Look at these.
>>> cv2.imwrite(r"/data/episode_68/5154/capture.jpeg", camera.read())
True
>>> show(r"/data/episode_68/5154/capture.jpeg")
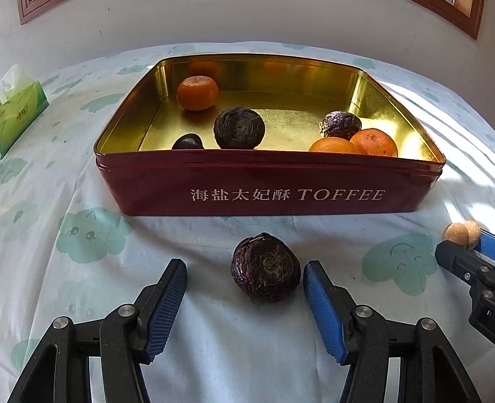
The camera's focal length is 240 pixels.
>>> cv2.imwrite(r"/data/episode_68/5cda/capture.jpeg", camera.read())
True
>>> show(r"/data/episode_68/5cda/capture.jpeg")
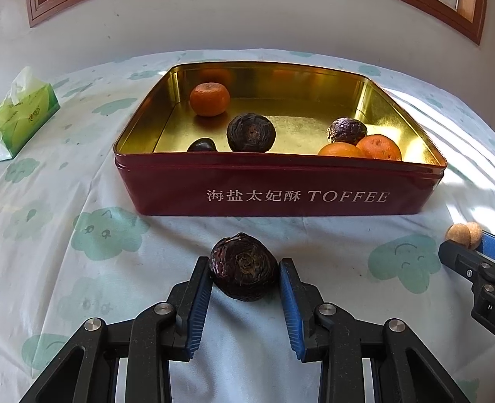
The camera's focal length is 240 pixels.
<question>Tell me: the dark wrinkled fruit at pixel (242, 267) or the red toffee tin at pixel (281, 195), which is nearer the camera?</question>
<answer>the dark wrinkled fruit</answer>
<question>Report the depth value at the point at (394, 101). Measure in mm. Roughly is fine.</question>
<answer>192 mm</answer>
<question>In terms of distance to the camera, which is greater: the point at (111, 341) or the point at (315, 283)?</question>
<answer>the point at (315, 283)</answer>
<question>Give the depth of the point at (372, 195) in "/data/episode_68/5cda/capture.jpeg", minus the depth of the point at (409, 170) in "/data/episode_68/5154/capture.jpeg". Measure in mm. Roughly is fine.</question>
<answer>21 mm</answer>
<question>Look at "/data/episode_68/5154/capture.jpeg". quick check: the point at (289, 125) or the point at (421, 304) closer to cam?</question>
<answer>the point at (421, 304)</answer>
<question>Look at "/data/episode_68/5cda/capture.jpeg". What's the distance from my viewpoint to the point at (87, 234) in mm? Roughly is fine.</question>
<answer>139 mm</answer>
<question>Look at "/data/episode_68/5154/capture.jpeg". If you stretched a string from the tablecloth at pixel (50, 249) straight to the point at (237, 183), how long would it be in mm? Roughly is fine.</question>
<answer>140 mm</answer>
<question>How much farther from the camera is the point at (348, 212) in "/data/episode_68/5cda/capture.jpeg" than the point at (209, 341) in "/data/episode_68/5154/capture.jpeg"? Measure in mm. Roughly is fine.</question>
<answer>55 mm</answer>
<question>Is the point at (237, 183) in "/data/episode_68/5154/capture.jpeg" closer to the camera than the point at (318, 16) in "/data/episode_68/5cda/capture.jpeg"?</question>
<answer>yes</answer>
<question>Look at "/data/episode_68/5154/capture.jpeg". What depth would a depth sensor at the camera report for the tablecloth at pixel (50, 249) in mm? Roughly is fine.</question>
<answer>121 mm</answer>
